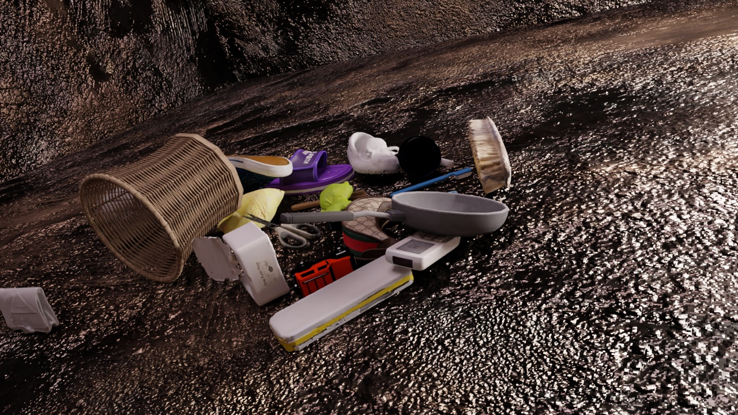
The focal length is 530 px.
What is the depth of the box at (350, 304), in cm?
72.6
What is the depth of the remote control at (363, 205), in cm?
99.4
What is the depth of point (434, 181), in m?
1.039
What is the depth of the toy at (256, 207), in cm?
110.2
